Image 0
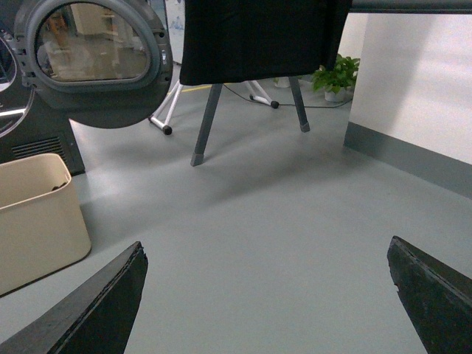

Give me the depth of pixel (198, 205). About 40.2 inches.
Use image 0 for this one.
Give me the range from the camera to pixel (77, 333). It's roughly 2.5 inches from the lens.
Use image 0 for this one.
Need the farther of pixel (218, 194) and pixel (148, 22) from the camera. Pixel (218, 194) is deeper.
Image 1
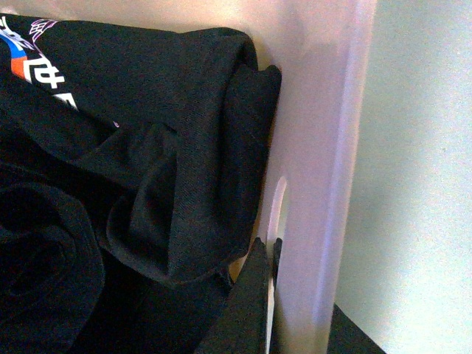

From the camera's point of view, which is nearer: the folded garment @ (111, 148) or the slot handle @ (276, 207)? It looks like the slot handle is nearer.
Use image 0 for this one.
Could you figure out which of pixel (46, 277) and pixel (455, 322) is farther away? pixel (46, 277)
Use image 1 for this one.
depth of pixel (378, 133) Pixel (378, 133) sits about 10.5 inches away.
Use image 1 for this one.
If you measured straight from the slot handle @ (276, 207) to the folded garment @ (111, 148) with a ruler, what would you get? I get 6.2 inches.
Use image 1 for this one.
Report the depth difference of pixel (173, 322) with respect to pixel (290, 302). Roughly 5.4 inches.
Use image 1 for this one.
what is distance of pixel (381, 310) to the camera It's 10.7 inches away.
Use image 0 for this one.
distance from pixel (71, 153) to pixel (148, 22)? About 23.8 inches, straight-line.
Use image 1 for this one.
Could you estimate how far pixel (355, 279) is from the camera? I'd estimate 10.7 inches.
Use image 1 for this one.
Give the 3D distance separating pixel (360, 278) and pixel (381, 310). Roughly 1.4 inches.
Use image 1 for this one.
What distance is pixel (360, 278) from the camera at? About 10.7 inches from the camera.
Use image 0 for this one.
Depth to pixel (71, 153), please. The depth is 43.4 inches.
